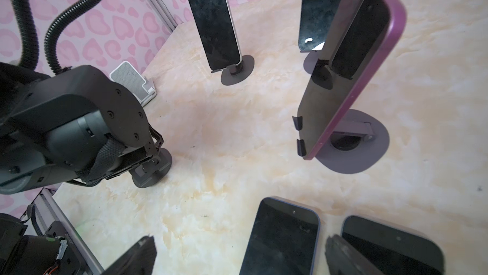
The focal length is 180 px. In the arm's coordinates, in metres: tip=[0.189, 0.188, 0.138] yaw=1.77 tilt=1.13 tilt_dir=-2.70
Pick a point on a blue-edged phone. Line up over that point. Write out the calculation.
Blue-edged phone: at (275, 274)
Spot straight below the gripper: (291, 260)
Gap right in the image ~ -0.019 m
Gap up in the image ~ -0.010 m
Image right, in the arm's axes = (cos(yaw), sin(yaw)) = (cos(1.77), sin(1.77)) = (-0.198, 0.980)
Image up, in the arm's axes = (-sin(yaw), cos(yaw)) = (-0.980, -0.198)
Move = gap right * image right + gap up * image up = -0.019 * (-0.198, 0.980) + (-0.010) * (-0.980, -0.198) = (0.014, -0.017) m
Goal = tip + move = (0.189, 0.188) + (0.014, -0.017) = (0.203, 0.171) m
Distance to move = sqrt(0.014**2 + (-0.017)**2) = 0.022 m
Lined up to begin with (within 0.02 m)? 0.022 >= 0.02, so no
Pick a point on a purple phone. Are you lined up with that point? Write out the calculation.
Purple phone: at (369, 19)
Spot straight below the gripper: (291, 260)
Gap right in the image ~ 0.095 m
Gap up in the image ~ 0.103 m
Image right, in the arm's axes = (cos(yaw), sin(yaw)) = (cos(1.77), sin(1.77)) = (-0.198, 0.980)
Image up, in the arm's axes = (-sin(yaw), cos(yaw)) = (-0.980, -0.198)
Move = gap right * image right + gap up * image up = 0.095 * (-0.198, 0.980) + 0.103 * (-0.980, -0.198) = (-0.120, 0.073) m
Goal = tip + move = (0.189, 0.188) + (-0.120, 0.073) = (0.069, 0.261) m
Distance to move = sqrt((-0.120)**2 + 0.073**2) = 0.140 m
Lined up (within 0.02 m)? 0.140 >= 0.02, so no
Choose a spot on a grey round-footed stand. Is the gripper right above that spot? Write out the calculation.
Grey round-footed stand: at (237, 73)
Spot straight below the gripper: (291, 260)
Gap right in the image ~ -0.062 m
Gap up in the image ~ 0.332 m
Image right, in the arm's axes = (cos(yaw), sin(yaw)) = (cos(1.77), sin(1.77)) = (-0.198, 0.980)
Image up, in the arm's axes = (-sin(yaw), cos(yaw)) = (-0.980, -0.198)
Move = gap right * image right + gap up * image up = -0.062 * (-0.198, 0.980) + 0.332 * (-0.980, -0.198) = (-0.313, -0.126) m
Goal = tip + move = (0.189, 0.188) + (-0.313, -0.126) = (-0.124, 0.062) m
Distance to move = sqrt((-0.313)**2 + (-0.126)**2) = 0.337 m
Lined up (within 0.02 m)? 0.337 >= 0.02, so no
